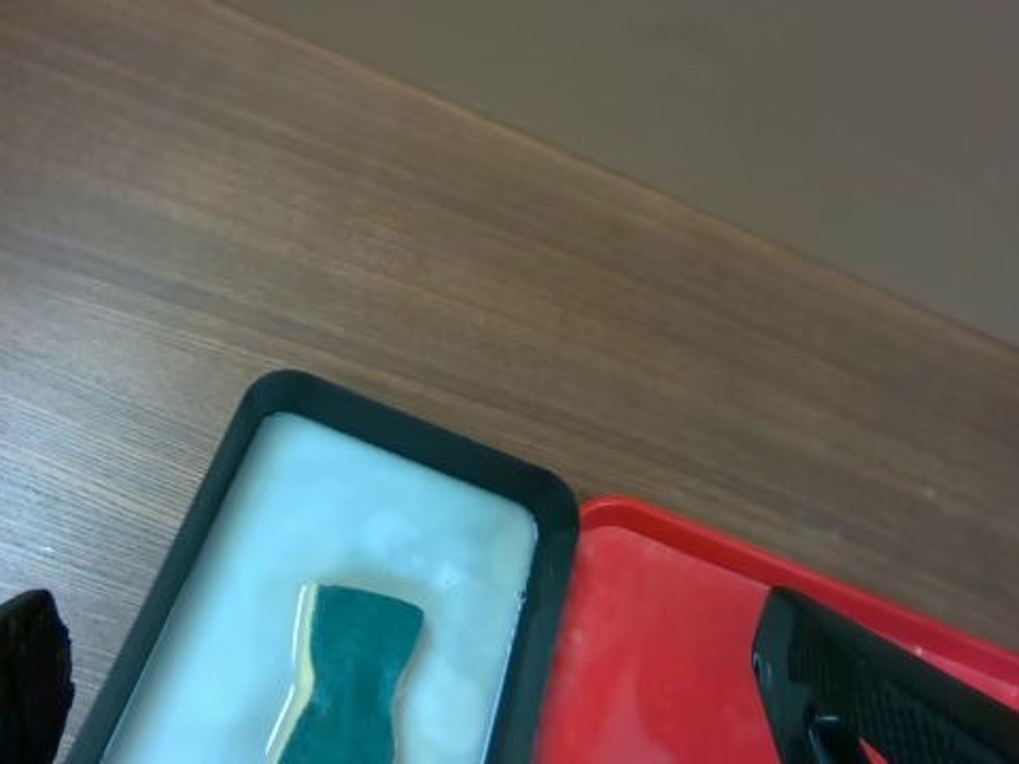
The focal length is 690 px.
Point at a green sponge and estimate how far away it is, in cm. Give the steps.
Position in the image: (357, 635)
Edge pixels: (300, 672), (396, 692)
Span in the image = √((396 - 300)² + (692 - 672)²) = 98 px
Physical span ≈ 4.6 cm
Depth = focal length × physical span / span in the image = 690 × 4.6 / 98 = 32.4 cm
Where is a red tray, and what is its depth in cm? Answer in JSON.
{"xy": [654, 699], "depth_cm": 36.9}
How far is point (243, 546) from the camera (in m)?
0.35
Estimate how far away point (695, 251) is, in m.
0.53
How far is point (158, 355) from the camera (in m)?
0.39
